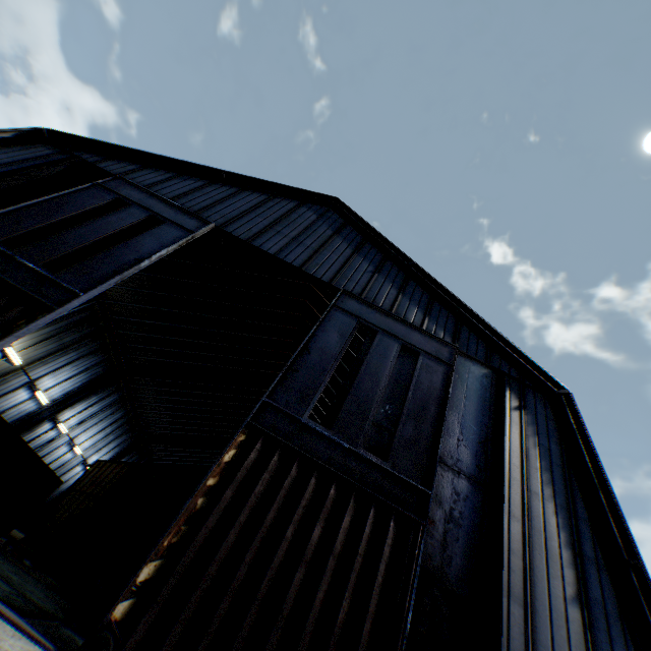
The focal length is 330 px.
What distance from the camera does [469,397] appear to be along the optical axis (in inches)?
403

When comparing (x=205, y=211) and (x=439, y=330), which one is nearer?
(x=439, y=330)

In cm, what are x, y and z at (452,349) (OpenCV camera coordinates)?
(441, 83, 1134)

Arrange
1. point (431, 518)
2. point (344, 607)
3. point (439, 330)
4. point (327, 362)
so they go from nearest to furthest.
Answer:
point (344, 607) → point (431, 518) → point (327, 362) → point (439, 330)

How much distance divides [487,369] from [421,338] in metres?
2.56

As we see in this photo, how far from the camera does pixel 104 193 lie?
12.2 m

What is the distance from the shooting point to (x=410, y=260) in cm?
1445

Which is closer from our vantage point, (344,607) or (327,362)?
(344,607)

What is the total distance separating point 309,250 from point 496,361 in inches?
328

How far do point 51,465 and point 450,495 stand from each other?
106 ft

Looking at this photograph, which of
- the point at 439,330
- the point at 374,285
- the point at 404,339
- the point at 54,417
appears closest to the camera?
the point at 404,339

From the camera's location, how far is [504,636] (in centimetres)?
629

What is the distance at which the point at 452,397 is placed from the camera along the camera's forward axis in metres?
10.1

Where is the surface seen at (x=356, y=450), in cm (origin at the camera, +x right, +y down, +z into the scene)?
(75, 300, 784)

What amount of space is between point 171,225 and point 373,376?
9113 millimetres

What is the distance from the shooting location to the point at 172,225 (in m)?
12.0

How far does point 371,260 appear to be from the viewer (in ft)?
46.6

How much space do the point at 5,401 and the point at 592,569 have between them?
94.3ft

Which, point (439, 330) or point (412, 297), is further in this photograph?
point (412, 297)

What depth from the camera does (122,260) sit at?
10133 mm

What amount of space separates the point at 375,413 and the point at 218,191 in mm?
12066

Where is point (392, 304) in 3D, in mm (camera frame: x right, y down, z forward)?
(2552, -799, 12469)

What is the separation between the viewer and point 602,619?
6.93m
